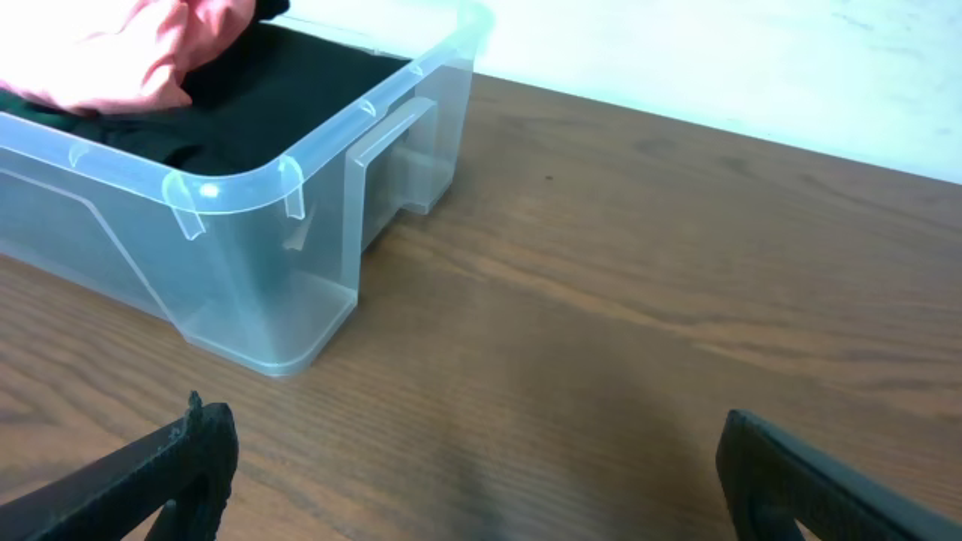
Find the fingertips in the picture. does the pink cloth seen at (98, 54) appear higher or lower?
Higher.
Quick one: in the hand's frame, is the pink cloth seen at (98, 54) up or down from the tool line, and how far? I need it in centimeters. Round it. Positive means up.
7
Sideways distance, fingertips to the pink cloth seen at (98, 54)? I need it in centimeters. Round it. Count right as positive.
-20
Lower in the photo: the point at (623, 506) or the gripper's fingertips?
The point at (623, 506).
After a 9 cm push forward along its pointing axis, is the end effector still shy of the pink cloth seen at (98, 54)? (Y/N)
Y.
